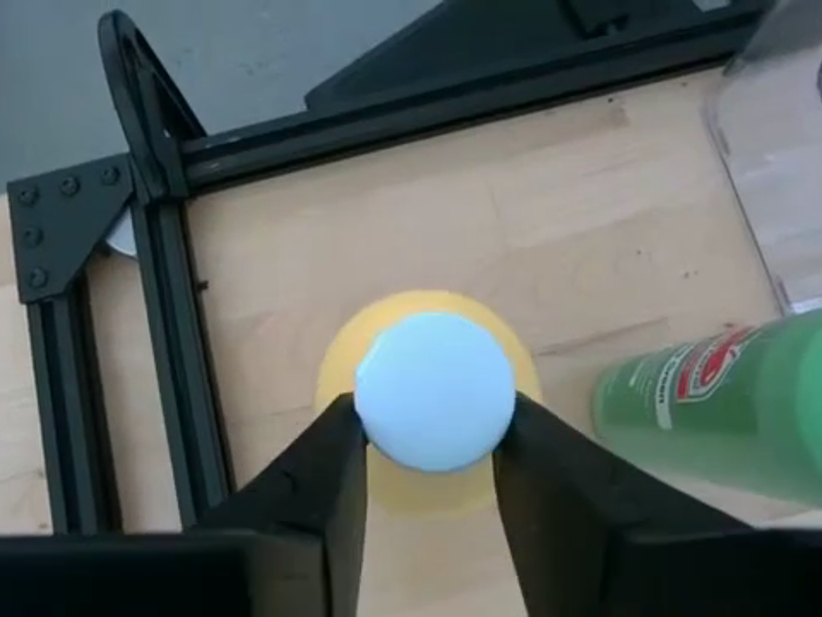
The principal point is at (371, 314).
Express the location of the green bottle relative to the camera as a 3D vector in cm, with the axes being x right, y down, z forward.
9.0, 2.2, 12.4

